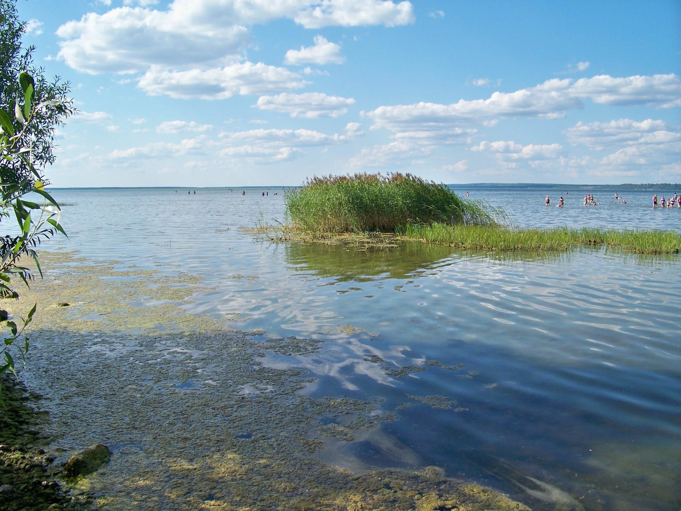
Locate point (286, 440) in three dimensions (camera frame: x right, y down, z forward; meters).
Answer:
(-0.48, 1.64, 4.49)

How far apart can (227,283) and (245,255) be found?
17.0 ft

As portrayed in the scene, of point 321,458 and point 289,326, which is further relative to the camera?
point 289,326

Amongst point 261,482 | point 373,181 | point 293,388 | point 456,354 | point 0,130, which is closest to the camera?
point 0,130

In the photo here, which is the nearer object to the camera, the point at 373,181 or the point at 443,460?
the point at 443,460

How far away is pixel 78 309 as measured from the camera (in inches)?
360

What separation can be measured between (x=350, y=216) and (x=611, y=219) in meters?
21.2

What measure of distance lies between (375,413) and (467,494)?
1480 millimetres

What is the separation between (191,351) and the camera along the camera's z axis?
6.91m

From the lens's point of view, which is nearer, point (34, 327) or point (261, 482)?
point (261, 482)

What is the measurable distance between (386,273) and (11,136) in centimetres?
1062

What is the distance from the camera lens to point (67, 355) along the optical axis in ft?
21.8

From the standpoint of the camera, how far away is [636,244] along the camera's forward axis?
17031mm

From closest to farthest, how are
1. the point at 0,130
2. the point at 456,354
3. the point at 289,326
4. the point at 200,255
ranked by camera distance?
the point at 0,130 < the point at 456,354 < the point at 289,326 < the point at 200,255

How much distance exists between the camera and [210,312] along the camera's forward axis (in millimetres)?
8992

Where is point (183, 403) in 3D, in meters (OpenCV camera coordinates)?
(-1.63, 1.53, 5.23)

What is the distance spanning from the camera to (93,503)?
3.46 metres

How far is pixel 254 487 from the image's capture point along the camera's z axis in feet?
12.3

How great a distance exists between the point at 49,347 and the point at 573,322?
7988 mm

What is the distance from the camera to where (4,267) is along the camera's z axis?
10.5 feet

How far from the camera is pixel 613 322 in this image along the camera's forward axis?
27.3 feet

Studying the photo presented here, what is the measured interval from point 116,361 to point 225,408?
218cm

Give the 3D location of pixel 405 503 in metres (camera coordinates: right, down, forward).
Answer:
(0.46, 1.75, 3.57)
